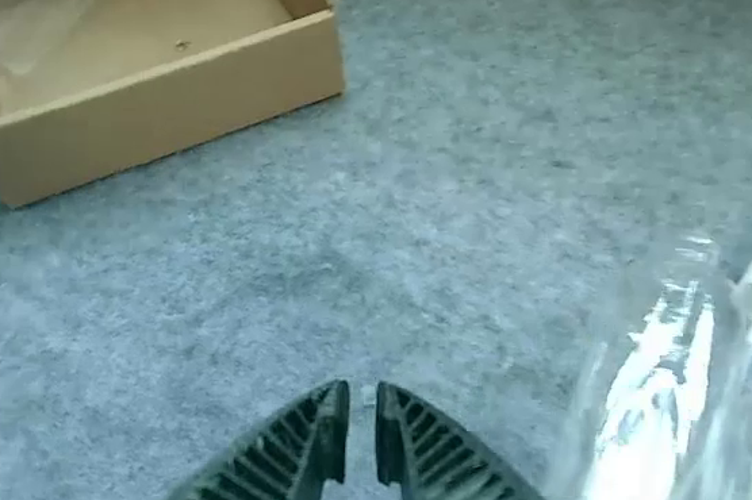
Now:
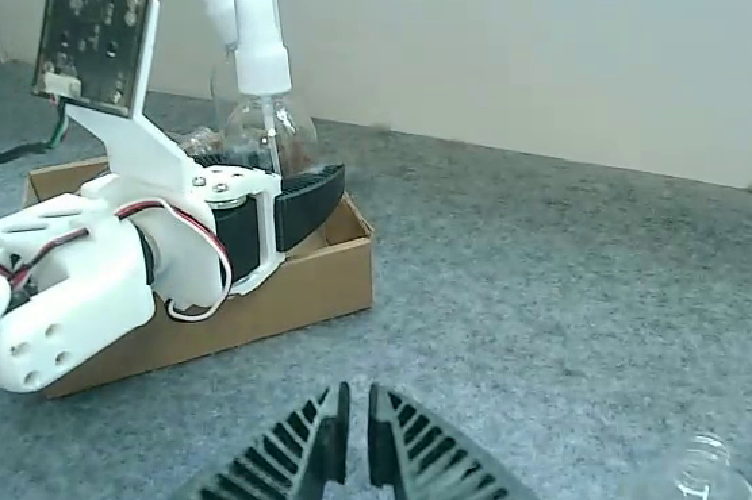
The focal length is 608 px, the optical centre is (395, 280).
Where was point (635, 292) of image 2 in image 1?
[634, 67]
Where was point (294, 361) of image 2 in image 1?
[266, 159]
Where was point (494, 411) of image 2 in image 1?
[479, 208]
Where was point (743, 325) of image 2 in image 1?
[748, 102]
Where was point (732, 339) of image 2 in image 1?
[734, 120]
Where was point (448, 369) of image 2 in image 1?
[431, 163]
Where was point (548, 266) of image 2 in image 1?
[540, 38]
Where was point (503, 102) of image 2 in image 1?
out of view
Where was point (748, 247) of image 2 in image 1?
out of view
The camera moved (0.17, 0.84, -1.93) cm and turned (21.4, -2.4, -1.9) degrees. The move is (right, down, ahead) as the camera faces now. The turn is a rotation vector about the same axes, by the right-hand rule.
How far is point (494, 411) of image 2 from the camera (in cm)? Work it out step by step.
Same point in image 1: (479, 208)
Lens distortion: small
Corrected for the turn = (479, 208) rotated by (-21.4, 2.4, 1.9) degrees = (507, 443)
Shift in y = 443 - 411 = 32 px
Pixels from centre = 443 - 280 = 163 px
Depth = (focal length * move down - pixels from centre * move ahead) / shift = (608 * 0.84 - 163 * (-1.93)) / 32 = (510.72 - (-314.59)) / 32 = 825.31 / 32 = 25.8 cm
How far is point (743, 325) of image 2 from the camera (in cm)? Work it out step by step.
Same point in image 1: (748, 102)
Lens distortion: small
Corrected for the turn = (748, 102) rotated by (-21.4, 2.4, 1.9) degrees = (772, 345)
Shift in x = 772 - 743 = 29 px
Pixels from centre = 772 - 395 = 377 px
Depth = (focal length * move right - pixels from centre * move ahead) / shift = (608 * 0.17 - 377 * (-1.93)) / 29 = (103.36 - (-727.61)) / 29 = 830.97 / 29 = 28.7 cm
